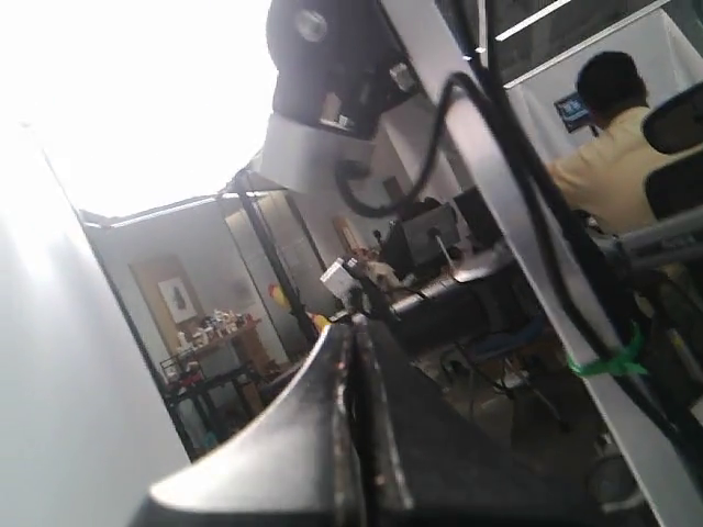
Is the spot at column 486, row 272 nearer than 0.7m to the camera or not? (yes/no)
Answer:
Yes.
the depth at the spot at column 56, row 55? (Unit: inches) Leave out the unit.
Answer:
31.7
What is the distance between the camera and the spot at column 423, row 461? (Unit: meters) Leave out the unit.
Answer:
0.065
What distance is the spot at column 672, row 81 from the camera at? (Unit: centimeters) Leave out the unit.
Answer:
294.3
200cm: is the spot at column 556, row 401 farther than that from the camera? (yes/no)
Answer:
Yes.
